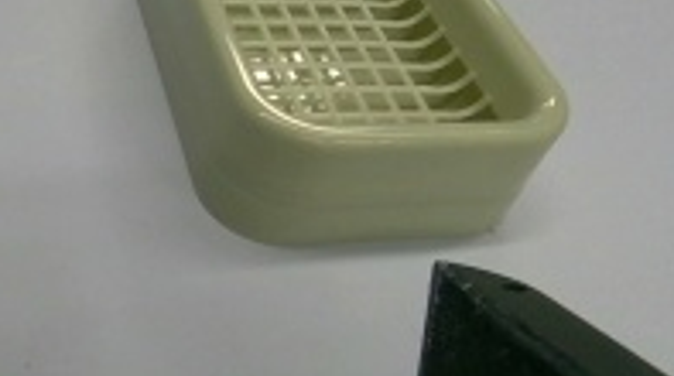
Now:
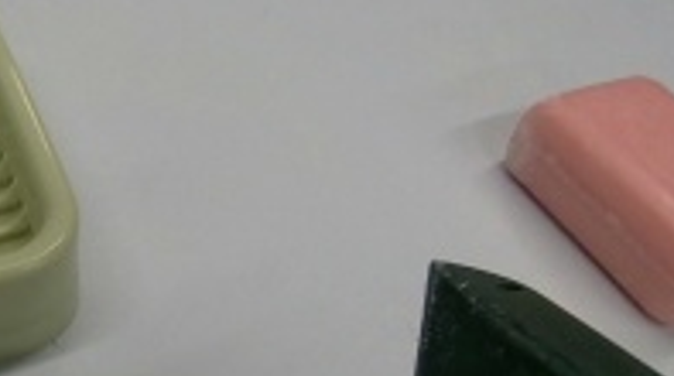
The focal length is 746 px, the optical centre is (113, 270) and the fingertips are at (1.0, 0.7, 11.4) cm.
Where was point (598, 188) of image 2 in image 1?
out of view
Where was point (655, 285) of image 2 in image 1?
out of view
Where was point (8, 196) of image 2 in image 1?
[461, 85]
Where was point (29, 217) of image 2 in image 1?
[492, 103]
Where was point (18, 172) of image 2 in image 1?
[479, 62]
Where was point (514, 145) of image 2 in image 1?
out of view
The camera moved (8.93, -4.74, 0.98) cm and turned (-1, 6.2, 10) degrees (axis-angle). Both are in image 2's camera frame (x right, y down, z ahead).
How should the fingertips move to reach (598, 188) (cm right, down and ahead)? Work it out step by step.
Match in image 1: out of view, so can't triangulate
Depth ≈ 21.6 cm
Right of the camera ≈ 14.2 cm
Down from the camera ≈ -2.4 cm
From the fingertips = (right, down, depth) − fingertips = (14.2, -2.4, 21.6) − (1.0, 0.7, 11.4) = (13.2, -3.1, 10.2) cm
Between the fingers? no
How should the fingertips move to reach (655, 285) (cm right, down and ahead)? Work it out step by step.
Match in image 1: out of view, so can't triangulate
Depth ≈ 20.6 cm
Right of the camera = (x − centre x) × depth / focal length = (655 − 113) × 20.6 / 746 = 15.0 cm
Down from the camera = (y − centre y) × depth / focal length = (285 − 270) × 20.6 / 746 = 0.4 cm
From the fingertips = (right, down, depth) − fingertips = (15.0, 0.4, 20.6) − (1.0, 0.7, 11.4) = (14.0, -0.3, 9.2) cm
Between the fingers? no
